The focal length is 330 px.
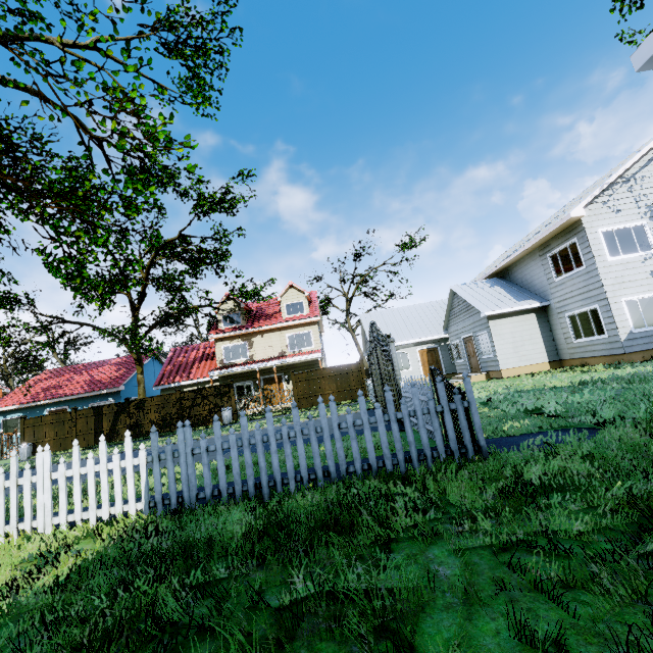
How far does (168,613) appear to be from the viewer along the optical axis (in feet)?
6.71

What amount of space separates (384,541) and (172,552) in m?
1.92

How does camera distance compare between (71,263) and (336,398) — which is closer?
(71,263)

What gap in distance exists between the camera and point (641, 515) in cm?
238

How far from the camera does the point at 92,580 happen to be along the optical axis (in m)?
2.63

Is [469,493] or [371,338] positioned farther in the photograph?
[371,338]

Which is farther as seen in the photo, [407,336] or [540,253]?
[407,336]

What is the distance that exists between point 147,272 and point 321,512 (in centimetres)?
2264

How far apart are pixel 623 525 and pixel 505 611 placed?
1150 mm

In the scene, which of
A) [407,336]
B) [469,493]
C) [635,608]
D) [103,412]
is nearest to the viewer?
[635,608]

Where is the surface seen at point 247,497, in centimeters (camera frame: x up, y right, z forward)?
(-232, -107, 443)

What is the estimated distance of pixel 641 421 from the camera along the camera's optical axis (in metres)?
4.55

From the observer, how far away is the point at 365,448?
6395mm

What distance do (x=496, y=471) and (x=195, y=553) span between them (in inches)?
124

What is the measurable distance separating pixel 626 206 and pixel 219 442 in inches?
708

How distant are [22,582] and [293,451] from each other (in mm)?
5158

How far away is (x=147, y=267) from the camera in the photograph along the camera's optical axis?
2148 centimetres

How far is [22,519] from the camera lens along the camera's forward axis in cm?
564

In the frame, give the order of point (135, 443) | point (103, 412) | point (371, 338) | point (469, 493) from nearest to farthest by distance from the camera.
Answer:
1. point (469, 493)
2. point (371, 338)
3. point (135, 443)
4. point (103, 412)

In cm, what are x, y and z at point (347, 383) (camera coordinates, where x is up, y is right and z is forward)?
(-353, 130, 2036)

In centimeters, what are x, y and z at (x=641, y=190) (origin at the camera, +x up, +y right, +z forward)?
(572, 1323, 1372)

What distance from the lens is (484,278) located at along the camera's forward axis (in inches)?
837

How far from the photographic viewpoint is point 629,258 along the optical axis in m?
13.3
